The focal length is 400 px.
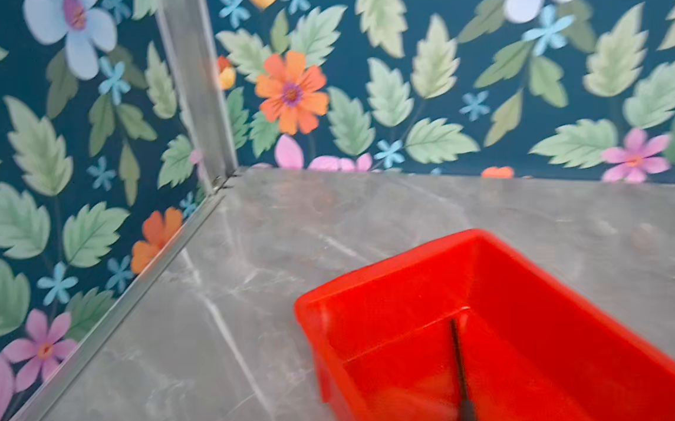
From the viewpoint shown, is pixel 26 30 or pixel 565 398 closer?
pixel 565 398

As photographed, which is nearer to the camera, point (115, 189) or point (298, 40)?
point (115, 189)

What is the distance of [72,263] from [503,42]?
1.420 feet

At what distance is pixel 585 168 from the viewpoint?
0.433 meters

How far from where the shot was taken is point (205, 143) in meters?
0.492

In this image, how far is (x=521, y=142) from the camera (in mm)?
438

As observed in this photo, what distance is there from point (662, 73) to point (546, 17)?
117 mm

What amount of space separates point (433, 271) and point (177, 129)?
0.349 metres

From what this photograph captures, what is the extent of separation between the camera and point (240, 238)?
0.374 metres

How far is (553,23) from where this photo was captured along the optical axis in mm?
390

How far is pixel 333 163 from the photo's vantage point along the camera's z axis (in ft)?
1.624

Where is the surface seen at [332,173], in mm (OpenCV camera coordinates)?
(-7, -37, 459)

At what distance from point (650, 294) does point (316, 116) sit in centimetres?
35.2

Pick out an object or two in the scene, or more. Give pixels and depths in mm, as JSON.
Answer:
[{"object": "red bin", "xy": [651, 395], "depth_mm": 172}]

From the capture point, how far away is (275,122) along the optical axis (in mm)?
490

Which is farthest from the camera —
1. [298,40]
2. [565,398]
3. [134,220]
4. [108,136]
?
[298,40]

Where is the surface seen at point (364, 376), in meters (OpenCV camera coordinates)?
(0.016, 0.094, 0.229)

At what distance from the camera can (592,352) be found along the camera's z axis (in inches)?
7.65
